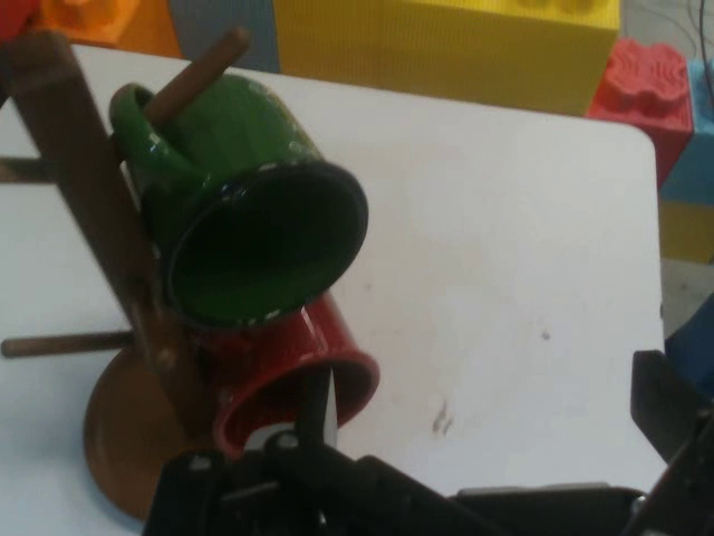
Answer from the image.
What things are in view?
Mugs, a wooden mug rack, a table, large toy blocks, a gripper
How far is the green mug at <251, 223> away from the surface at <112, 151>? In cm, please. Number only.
9.7
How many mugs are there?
There are two mugs.
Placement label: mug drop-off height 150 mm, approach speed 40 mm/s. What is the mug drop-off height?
The mug drop-off height is 150 mm.
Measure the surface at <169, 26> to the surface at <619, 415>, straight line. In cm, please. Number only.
85.8
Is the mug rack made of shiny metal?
No, it looks like brown wood.
